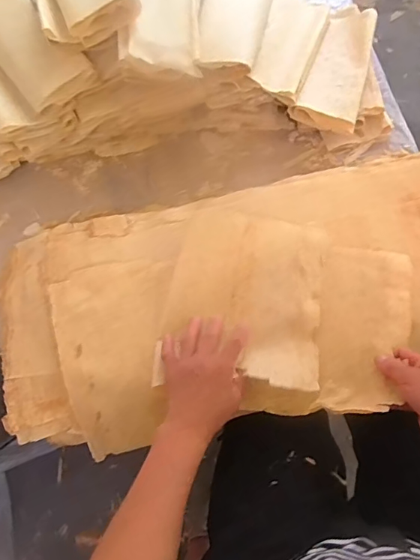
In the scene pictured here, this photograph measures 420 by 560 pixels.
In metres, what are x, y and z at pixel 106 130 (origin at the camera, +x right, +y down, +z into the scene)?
(-0.173, -0.253, 0.817)

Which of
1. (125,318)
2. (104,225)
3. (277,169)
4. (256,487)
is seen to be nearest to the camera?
(256,487)

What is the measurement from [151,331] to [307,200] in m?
0.314

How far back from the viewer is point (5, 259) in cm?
71.7

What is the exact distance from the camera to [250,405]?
0.565 meters

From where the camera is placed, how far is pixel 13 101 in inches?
29.79

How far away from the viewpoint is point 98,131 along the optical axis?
812 mm

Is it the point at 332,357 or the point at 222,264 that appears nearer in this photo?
the point at 332,357

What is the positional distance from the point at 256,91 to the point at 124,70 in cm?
21.2

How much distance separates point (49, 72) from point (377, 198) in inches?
21.52

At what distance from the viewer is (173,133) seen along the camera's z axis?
32.95 inches

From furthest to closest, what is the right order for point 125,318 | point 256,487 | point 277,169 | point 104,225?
point 277,169 > point 104,225 > point 125,318 > point 256,487

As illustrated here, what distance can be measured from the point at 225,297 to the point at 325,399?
0.638 ft

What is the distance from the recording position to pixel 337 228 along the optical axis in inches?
26.99

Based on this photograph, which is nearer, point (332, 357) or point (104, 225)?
point (332, 357)

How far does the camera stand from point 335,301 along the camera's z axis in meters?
0.624

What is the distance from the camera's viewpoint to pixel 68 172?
80.1 centimetres

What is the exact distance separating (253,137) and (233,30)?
16.8 centimetres

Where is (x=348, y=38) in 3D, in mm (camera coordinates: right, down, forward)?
(256, -438, 847)

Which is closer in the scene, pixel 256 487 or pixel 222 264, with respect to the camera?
pixel 256 487

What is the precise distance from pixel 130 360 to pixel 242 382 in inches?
6.13

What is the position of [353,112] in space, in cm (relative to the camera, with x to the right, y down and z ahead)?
(24.8, -28.4, 78.3)

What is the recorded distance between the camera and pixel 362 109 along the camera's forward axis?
2.612ft
